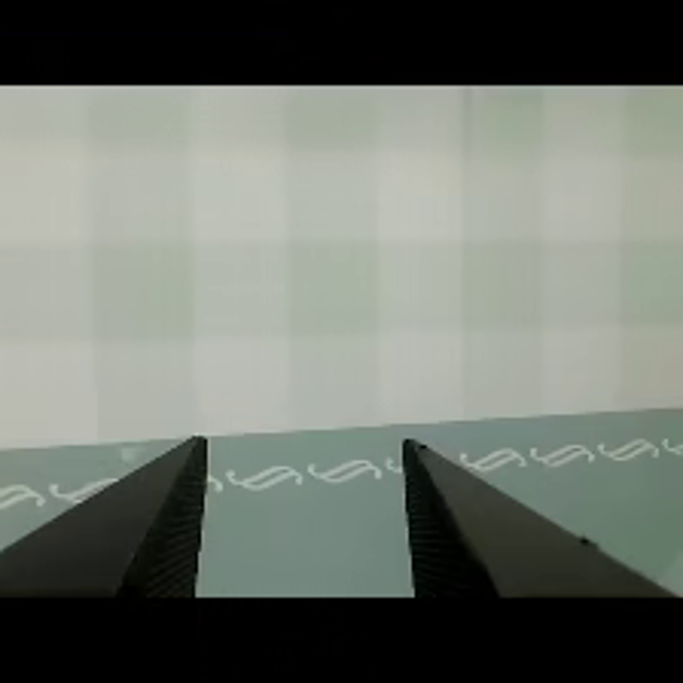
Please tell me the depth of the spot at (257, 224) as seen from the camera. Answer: about 12.0in
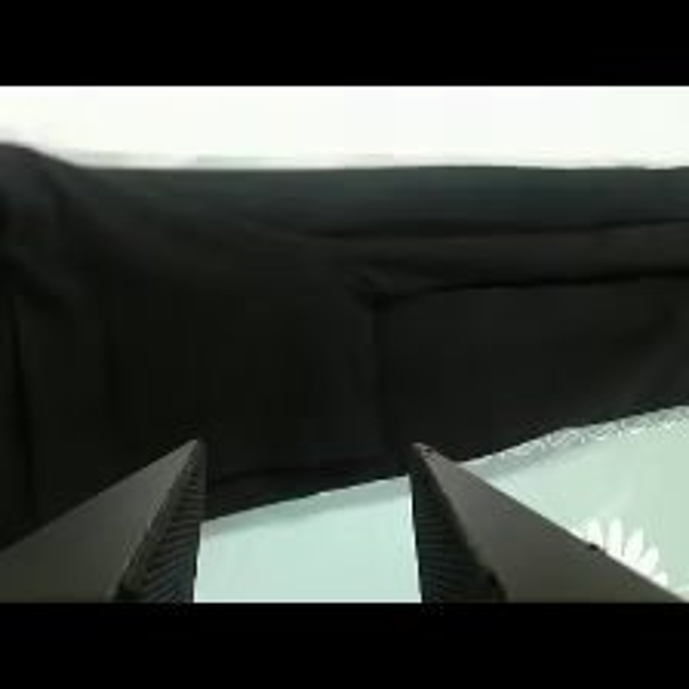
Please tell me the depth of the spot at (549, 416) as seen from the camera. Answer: about 18.4in
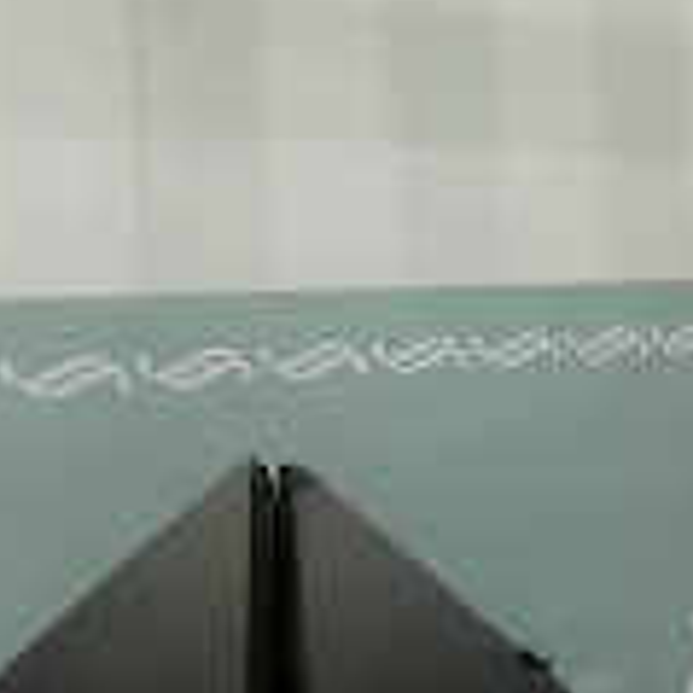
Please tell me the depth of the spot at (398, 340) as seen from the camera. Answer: about 15.3in
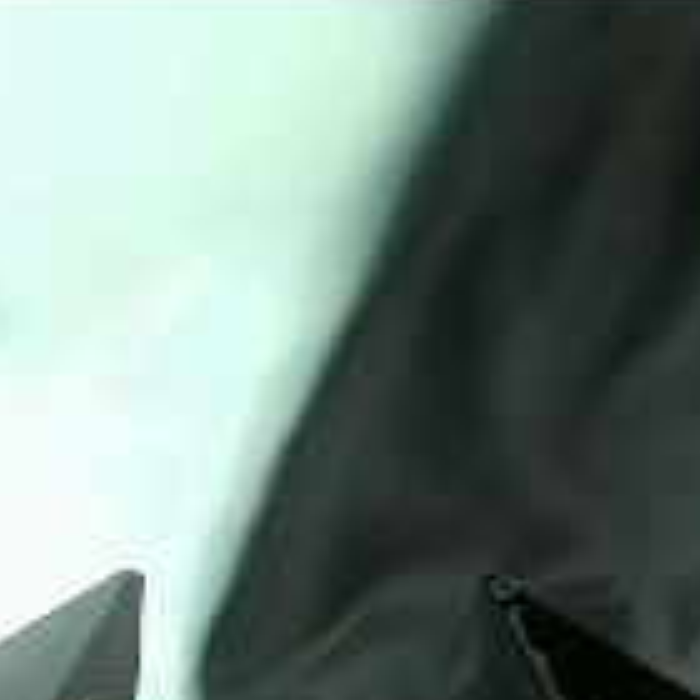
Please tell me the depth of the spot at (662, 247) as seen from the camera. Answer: about 11.9in
